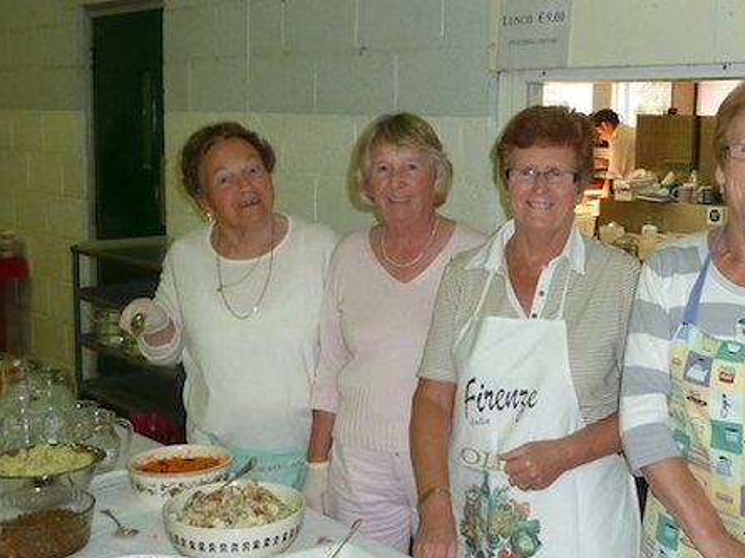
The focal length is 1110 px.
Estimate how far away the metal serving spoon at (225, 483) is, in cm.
218.6
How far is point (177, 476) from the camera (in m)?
2.393
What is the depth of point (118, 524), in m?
2.227
